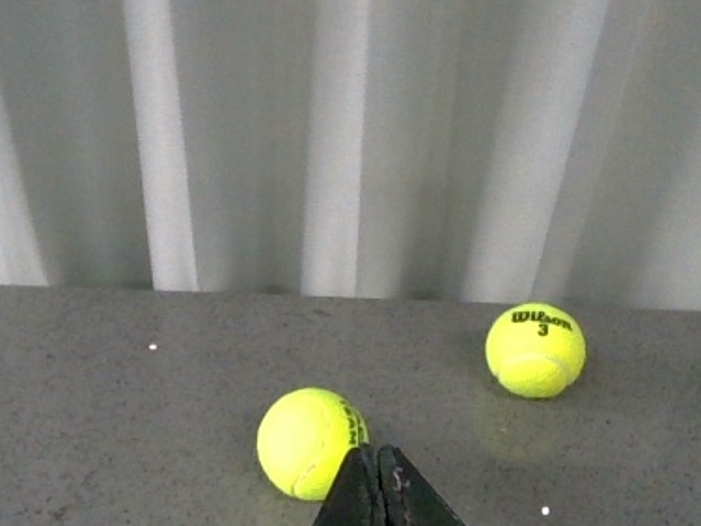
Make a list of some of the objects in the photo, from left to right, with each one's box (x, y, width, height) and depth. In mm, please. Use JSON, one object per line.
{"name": "yellow tennis ball", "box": [257, 388, 110, 114], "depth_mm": 428}
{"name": "yellow tennis ball", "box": [485, 302, 100, 97], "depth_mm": 514}

